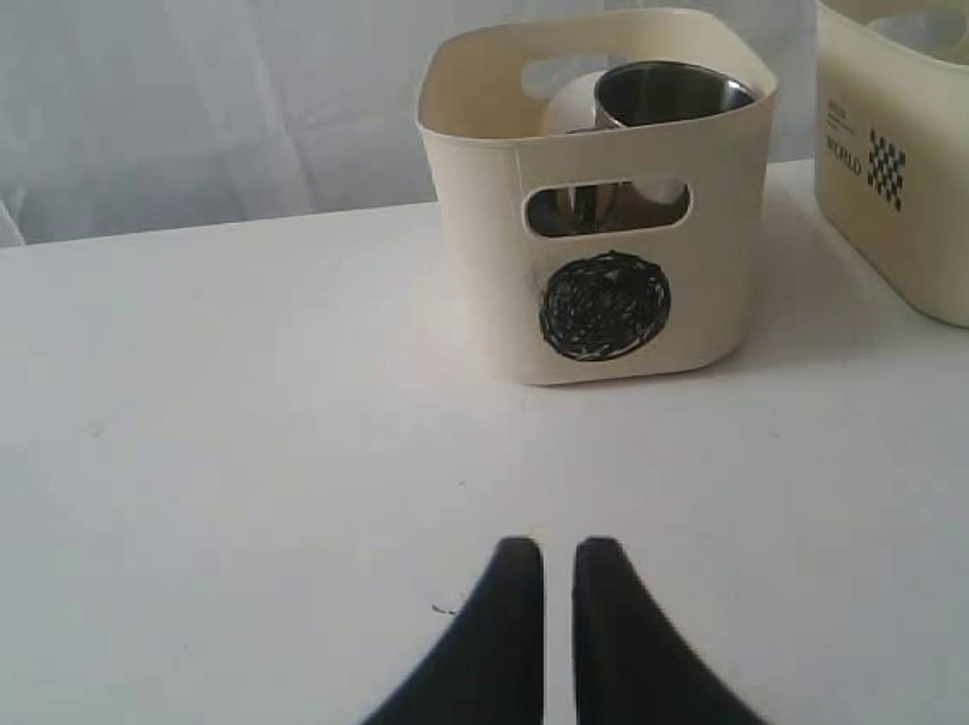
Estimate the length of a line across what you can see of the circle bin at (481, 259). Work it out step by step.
Real span: about 15.3 cm
Edges: (443, 215), (765, 178)
Span in the image = sqrt((765 - 443)^2 + (215 - 178)^2) = 324 px
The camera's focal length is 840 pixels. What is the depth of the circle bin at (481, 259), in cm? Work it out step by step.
Distance from the camera = focal length * real span / span in the image = 840 * 15.3 / 324 = 39.7 cm
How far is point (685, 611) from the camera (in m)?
0.342
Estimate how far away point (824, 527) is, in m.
0.371
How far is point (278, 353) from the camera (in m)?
0.538
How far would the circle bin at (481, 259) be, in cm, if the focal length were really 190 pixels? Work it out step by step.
Distance from the camera = focal length * real span / span in the image = 190 * 15.3 / 324 = 9.0 cm
